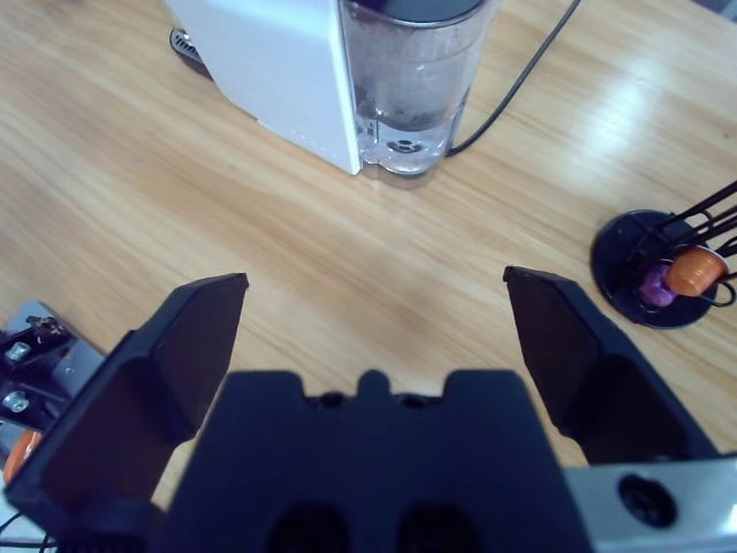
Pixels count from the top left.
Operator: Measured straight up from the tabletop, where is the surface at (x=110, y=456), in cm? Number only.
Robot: 23.7
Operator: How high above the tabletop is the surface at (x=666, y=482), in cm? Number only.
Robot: 25.3
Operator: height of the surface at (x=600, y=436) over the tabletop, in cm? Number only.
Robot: 21.9
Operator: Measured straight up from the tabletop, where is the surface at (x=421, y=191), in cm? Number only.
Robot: 0.0
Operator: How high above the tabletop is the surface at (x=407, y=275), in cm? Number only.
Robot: 0.0
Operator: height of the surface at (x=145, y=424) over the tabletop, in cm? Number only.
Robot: 22.6
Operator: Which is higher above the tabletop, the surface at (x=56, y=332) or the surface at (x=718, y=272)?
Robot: surface at (x=718, y=272)
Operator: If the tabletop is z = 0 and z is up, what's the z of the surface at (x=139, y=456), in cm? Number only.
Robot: 22.7
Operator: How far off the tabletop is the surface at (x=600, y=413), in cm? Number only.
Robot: 22.0
